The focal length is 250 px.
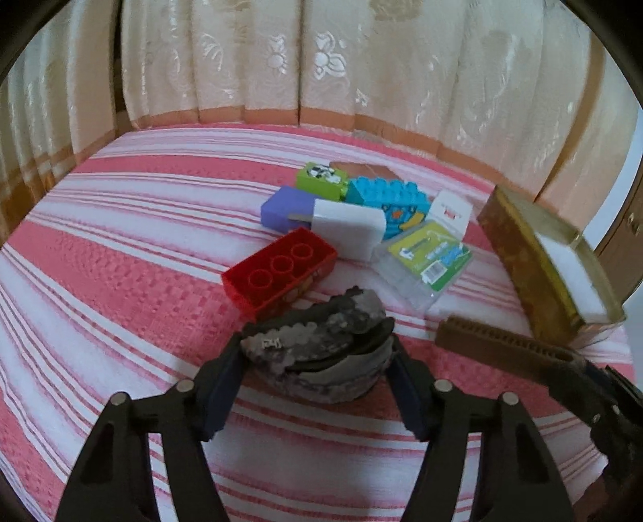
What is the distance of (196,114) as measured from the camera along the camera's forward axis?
0.347m

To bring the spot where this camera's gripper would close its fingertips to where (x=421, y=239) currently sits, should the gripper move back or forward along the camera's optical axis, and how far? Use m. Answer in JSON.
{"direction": "forward", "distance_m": 0.031}

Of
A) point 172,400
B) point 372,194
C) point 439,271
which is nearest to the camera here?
point 172,400

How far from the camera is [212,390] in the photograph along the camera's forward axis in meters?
0.071

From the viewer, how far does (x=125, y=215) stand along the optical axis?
17.9 centimetres

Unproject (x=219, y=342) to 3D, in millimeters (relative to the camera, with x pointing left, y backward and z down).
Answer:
(52, -123, 37)

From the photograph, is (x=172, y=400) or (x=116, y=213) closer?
(x=172, y=400)

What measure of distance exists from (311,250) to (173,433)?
119 millimetres

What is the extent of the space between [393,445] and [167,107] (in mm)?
570

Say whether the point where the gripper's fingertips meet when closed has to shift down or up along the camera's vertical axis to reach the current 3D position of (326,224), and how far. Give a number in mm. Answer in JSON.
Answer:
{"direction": "up", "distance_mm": 66}

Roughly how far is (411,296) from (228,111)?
1.386 ft

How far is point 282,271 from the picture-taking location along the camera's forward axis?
142 millimetres

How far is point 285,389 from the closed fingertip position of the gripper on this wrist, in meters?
0.040

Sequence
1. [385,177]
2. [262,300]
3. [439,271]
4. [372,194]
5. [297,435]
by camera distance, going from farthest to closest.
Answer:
[385,177]
[372,194]
[439,271]
[262,300]
[297,435]

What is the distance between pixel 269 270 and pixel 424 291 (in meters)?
0.090

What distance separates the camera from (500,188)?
0.693 feet

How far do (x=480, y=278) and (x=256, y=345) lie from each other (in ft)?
0.643

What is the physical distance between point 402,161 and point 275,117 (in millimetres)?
221

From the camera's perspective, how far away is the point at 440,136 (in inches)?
13.09

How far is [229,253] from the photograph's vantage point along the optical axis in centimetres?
16.4

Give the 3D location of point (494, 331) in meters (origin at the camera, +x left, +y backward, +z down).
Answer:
(-0.112, -0.120, 0.036)

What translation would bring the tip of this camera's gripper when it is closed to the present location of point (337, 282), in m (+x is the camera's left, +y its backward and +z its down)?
(-0.015, -0.030, -0.029)

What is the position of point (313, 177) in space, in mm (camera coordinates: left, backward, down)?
(1, -187, -78)

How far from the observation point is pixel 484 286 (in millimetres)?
178

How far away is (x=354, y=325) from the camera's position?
0.331 feet

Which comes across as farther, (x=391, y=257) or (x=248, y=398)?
(x=391, y=257)

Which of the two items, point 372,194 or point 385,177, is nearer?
point 372,194
